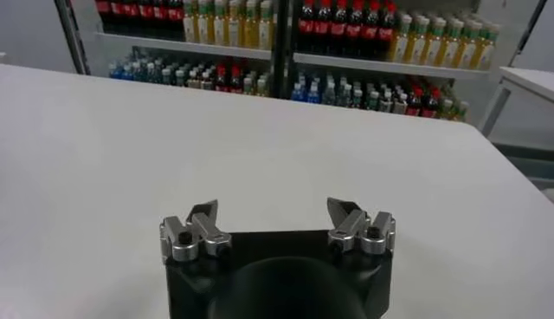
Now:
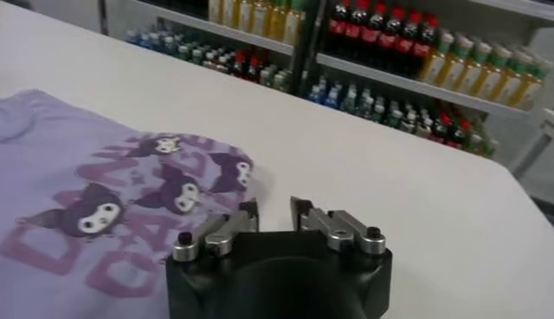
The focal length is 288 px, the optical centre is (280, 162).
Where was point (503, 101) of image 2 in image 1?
[464, 66]
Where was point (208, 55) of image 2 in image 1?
[190, 73]
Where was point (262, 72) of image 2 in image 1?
[245, 79]
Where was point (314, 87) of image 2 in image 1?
[296, 85]
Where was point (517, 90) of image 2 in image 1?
[474, 54]
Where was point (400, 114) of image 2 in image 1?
[377, 94]
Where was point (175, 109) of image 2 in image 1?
[206, 131]
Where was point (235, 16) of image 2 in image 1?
[210, 33]
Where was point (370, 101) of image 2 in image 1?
[348, 88]
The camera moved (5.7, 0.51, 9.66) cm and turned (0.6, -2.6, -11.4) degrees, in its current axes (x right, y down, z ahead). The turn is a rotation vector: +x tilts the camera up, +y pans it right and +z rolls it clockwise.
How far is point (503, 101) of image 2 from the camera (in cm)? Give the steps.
Match in image 1: (464, 66)
Lens distortion: small
Corrected for the turn = (464, 66) rotated by (-0.6, 2.6, 11.4) degrees = (498, 107)
Disparity in y = 107 − 101 = 6 px, too small to triangulate
Depth ≈ 115.4 cm
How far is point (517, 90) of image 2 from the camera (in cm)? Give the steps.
Match in image 1: (474, 54)
Lens distortion: small
Corrected for the turn = (474, 54) rotated by (-0.6, 2.6, 11.4) degrees = (511, 97)
Disparity in y = 97 − 90 = 7 px, too small to triangulate
Depth ≈ 112.5 cm
